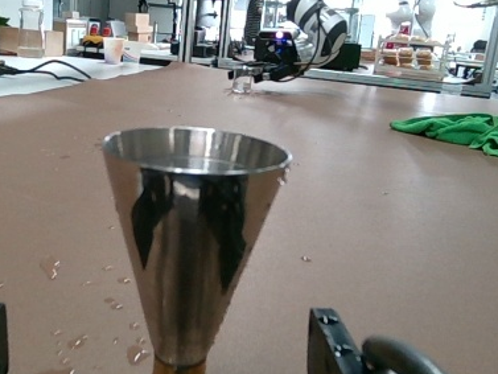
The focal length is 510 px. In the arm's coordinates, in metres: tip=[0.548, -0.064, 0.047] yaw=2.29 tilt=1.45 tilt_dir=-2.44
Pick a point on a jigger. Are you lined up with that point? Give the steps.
Jigger: pixel (193, 189)
Going straight down, the gripper lands at: (158, 332)
Offset right in the picture ≈ 0.007 m
Offset up in the picture ≈ -0.043 m (measured in the arm's xy plane; from this camera angle, the point appears above the landing spot)
Picture right, in the arm's axes = (cos(yaw), sin(yaw)) = (cos(2.29), sin(2.29)) = (-0.659, 0.752)
Picture up, in the arm's axes = (-sin(yaw), cos(yaw)) = (-0.752, -0.659)
Move = offset right · picture right + offset up · picture up = 0.007 · (-0.659, 0.752) + (-0.043) · (-0.752, -0.659) = (0.028, 0.034) m
New position = tip + move = (0.548, -0.064) + (0.028, 0.034) = (0.576, -0.030) m
Length of the move = √(0.028² + 0.034²) = 0.044 m
Lined up (within 0.02 m)? 0.044 ≥ 0.02, so no
